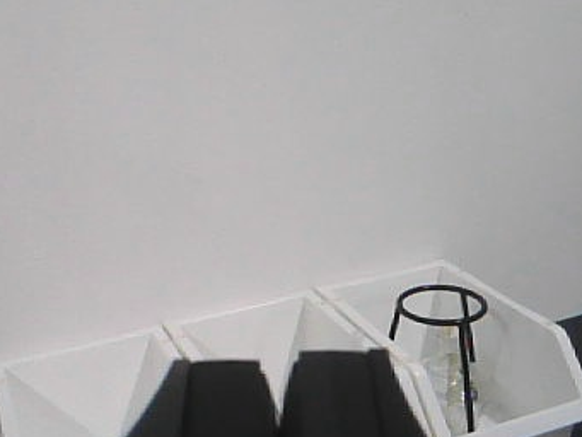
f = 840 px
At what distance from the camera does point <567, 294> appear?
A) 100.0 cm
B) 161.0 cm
A)
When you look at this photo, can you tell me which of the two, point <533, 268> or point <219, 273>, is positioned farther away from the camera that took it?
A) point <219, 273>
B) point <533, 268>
B)
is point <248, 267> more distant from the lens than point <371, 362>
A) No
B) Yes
B)
